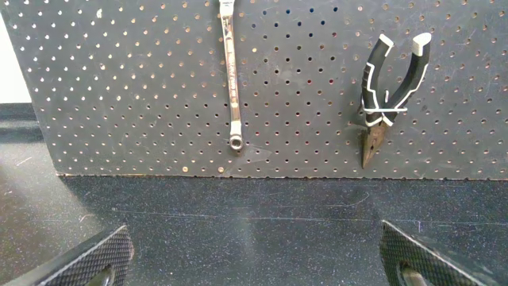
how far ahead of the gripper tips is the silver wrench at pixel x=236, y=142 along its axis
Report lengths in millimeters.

Something like 241 millimeters.

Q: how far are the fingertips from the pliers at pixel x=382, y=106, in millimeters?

The pliers at pixel x=382, y=106 is 281 millimeters away.

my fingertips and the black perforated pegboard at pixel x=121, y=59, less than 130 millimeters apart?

Nope.

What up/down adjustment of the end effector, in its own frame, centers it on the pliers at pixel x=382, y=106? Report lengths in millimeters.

In the gripper frame, the vertical correction needed to align with the pliers at pixel x=382, y=106 is 24 millimeters down.

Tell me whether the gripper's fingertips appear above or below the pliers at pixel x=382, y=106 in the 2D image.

The gripper's fingertips appear below the pliers at pixel x=382, y=106 in the 2D image.

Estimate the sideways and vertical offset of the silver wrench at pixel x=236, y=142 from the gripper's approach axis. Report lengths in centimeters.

You'd move 3.1 centimeters to the left and 8.0 centimeters down.

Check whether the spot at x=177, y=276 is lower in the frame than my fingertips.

Yep.

